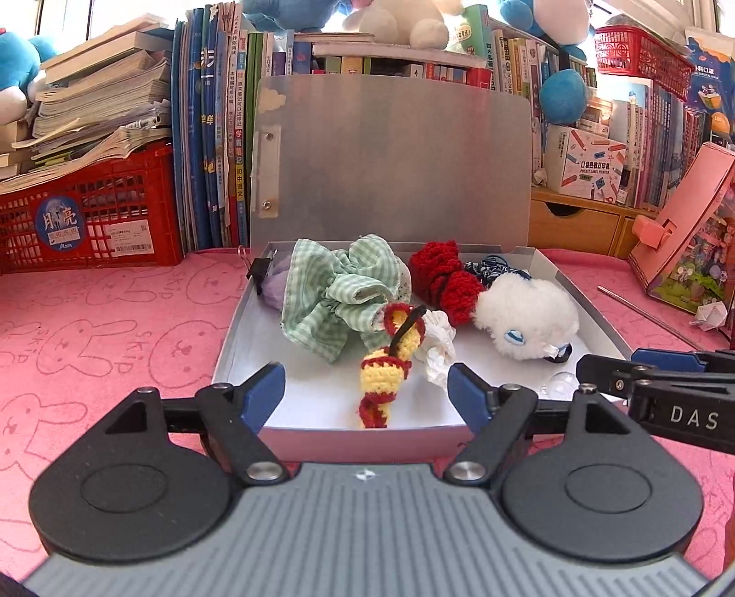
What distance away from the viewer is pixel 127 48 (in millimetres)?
217

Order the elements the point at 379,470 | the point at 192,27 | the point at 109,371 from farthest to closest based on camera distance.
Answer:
the point at 192,27
the point at 109,371
the point at 379,470

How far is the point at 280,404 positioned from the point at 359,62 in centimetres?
35.3

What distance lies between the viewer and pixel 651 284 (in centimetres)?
34.7

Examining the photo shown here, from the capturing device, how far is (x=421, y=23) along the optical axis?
320 millimetres

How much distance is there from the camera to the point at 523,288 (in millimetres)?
247

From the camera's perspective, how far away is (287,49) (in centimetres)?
30.1

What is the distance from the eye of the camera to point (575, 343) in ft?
0.870

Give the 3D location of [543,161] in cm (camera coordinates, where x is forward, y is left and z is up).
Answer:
(43.6, -26.1, 18.9)

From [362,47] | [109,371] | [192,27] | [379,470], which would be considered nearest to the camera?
[379,470]

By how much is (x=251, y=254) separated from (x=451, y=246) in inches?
7.97

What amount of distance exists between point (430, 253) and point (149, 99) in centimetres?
32.2

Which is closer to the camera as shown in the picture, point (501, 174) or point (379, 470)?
point (379, 470)

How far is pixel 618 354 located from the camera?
22.3 centimetres

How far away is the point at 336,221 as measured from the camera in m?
0.357

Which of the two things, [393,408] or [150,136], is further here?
[150,136]

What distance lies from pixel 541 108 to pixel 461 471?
500mm

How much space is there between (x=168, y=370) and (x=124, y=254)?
8.68 inches

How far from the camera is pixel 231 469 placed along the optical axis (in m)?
0.061

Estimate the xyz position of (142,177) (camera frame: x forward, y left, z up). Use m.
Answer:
(0.303, 0.246, 0.122)

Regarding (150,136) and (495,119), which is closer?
(150,136)

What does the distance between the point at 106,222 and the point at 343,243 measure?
28.9 centimetres

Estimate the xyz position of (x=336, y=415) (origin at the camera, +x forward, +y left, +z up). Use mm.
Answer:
(200, 19, -77)
